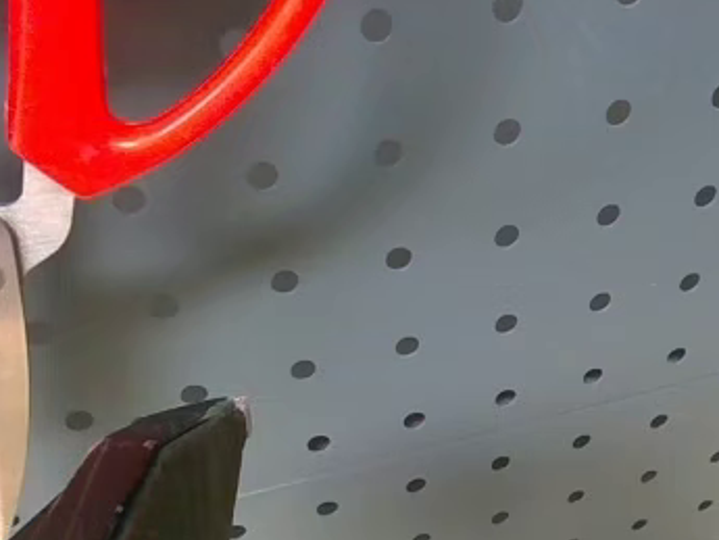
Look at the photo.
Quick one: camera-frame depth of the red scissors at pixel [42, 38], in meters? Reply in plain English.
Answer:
The depth of the red scissors at pixel [42, 38] is 0.11 meters.
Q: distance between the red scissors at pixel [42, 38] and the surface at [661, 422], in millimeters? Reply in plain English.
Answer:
Taking depth into account, the red scissors at pixel [42, 38] and the surface at [661, 422] are 190 millimeters apart.
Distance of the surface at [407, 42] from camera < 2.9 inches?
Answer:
no
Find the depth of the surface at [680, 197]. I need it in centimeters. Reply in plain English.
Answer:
The z-distance from the camera to the surface at [680, 197] is 19 centimeters.
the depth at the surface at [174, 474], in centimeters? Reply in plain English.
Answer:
In this image, the depth of the surface at [174, 474] is roughly 8 centimeters.
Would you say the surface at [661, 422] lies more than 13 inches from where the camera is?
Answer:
no
